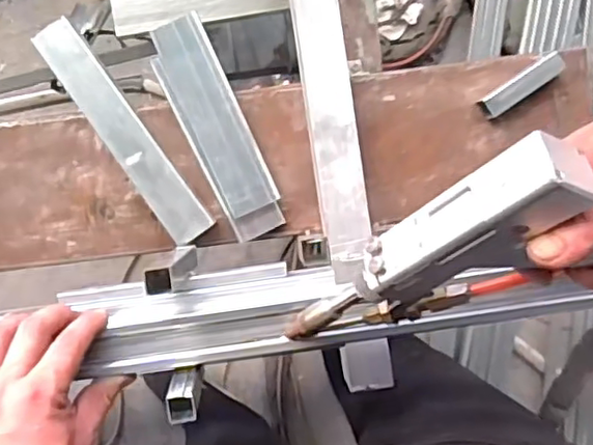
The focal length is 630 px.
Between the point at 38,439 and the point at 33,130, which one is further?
the point at 33,130

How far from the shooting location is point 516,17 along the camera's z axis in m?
1.272

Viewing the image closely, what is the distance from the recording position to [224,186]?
1.975 ft

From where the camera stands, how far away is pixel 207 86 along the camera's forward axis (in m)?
0.591

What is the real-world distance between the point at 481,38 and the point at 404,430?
90.6cm

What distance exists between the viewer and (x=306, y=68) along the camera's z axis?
1.907 ft

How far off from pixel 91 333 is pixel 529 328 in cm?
109.9

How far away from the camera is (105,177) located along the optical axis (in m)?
0.613

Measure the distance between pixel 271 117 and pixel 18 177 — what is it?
0.852ft

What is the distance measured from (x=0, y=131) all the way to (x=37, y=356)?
0.884ft

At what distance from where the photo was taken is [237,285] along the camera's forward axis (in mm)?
510

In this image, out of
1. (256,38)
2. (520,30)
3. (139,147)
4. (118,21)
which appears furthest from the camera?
(520,30)

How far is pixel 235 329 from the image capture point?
1.634 ft

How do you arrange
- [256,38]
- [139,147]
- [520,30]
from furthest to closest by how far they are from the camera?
[520,30], [256,38], [139,147]

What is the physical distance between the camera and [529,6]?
4.181ft

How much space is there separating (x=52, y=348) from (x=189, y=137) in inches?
9.70

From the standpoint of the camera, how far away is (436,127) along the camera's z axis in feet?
2.074

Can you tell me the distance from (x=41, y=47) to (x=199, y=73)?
148 millimetres

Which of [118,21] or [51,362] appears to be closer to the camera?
[51,362]

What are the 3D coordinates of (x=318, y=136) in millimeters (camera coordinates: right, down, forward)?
(20, -80, 585)

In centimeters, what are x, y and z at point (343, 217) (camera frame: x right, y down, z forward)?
(4.2, -0.6, 59.1)

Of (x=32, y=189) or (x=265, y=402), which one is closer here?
(x=32, y=189)

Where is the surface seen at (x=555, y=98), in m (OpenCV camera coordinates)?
(0.251, -0.123, 0.641)
